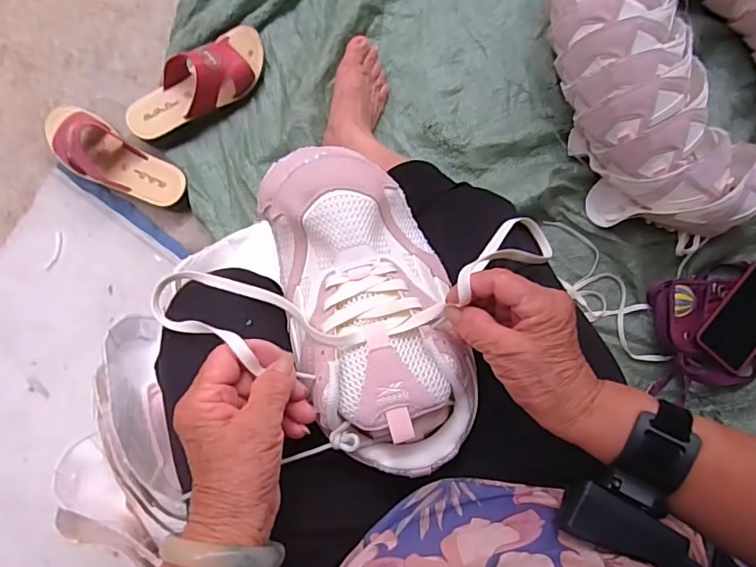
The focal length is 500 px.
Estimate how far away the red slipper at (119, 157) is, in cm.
71.5
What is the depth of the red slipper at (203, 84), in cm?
72.0
